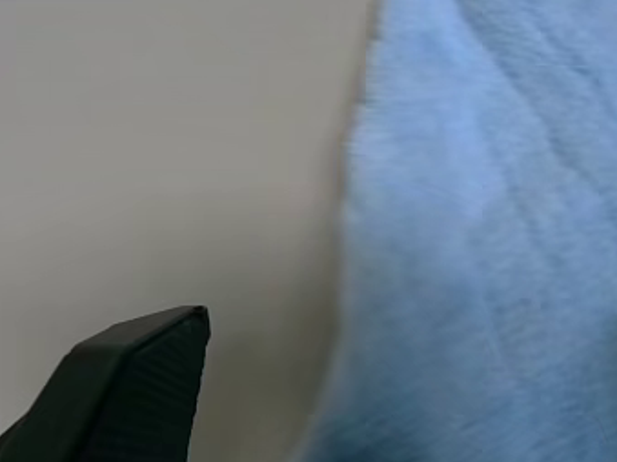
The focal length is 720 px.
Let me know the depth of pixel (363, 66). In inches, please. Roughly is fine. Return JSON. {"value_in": 6}
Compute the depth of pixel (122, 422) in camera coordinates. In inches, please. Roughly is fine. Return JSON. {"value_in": 3}
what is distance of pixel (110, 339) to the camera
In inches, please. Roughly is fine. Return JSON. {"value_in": 3}
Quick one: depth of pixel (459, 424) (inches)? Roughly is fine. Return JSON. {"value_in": 4}
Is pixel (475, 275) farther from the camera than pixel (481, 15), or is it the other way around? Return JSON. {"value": "pixel (481, 15)"}
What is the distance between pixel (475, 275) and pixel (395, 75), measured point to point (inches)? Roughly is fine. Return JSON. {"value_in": 2}
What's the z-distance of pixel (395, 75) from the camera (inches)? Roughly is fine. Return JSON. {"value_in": 6}
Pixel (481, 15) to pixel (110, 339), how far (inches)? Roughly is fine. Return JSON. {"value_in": 5}
